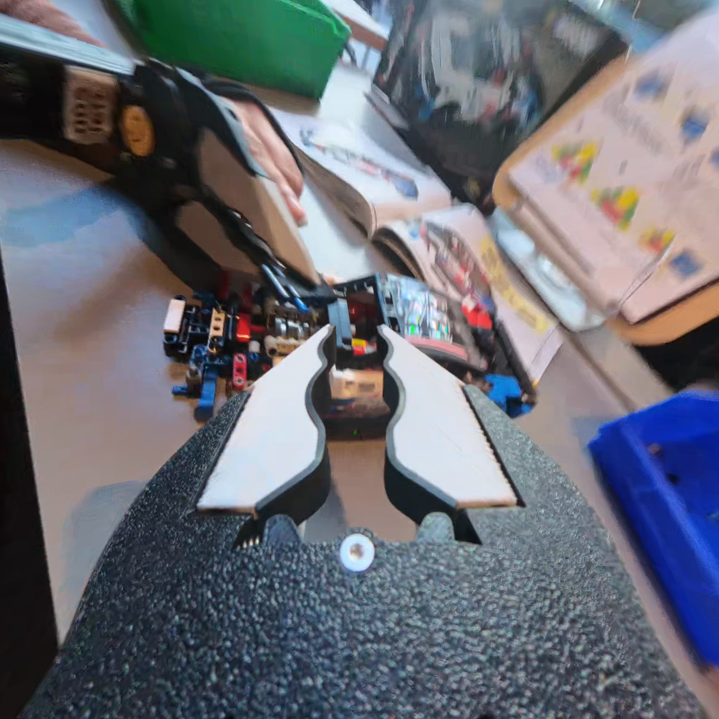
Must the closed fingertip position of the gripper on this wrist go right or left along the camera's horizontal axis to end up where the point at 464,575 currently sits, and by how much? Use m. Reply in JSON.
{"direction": "right", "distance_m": 0.017}

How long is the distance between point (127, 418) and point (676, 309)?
23.14 inches

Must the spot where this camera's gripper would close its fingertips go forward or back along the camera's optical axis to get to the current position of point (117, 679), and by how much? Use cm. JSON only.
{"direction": "back", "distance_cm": 11.4}

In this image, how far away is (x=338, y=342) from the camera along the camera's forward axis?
18.9 cm

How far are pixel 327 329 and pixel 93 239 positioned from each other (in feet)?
0.71

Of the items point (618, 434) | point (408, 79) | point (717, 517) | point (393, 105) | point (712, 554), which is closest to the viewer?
point (618, 434)

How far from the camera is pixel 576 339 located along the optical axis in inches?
18.85

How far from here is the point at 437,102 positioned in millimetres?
609

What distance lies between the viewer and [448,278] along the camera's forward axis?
0.37 metres

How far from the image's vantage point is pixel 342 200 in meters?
0.38

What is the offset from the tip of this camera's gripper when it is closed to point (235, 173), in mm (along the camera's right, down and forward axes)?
(-69, -90, 17)

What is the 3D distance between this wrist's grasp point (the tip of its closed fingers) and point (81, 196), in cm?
26.0

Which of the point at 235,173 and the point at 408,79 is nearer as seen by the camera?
the point at 235,173

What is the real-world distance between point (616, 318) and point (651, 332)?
41 mm

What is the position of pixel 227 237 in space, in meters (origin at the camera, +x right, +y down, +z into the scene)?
(-0.082, -0.075, 0.187)

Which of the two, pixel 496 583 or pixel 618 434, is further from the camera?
pixel 618 434

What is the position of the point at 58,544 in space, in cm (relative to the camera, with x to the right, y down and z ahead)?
(-13.6, 8.3, 13.6)

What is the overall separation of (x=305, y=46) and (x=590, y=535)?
654 mm

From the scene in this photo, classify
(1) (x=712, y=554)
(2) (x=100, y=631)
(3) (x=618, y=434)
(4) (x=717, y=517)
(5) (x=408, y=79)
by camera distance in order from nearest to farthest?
(2) (x=100, y=631), (3) (x=618, y=434), (1) (x=712, y=554), (4) (x=717, y=517), (5) (x=408, y=79)

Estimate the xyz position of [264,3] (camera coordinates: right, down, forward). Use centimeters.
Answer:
(-12.2, -45.8, 38.8)

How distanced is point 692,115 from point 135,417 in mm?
674

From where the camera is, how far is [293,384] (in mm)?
97

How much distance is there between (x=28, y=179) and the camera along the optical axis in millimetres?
226

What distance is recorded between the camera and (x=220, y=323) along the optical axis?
0.21 m

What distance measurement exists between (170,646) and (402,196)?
448mm

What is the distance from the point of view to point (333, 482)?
0.666ft

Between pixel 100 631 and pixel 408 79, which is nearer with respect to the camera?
pixel 100 631
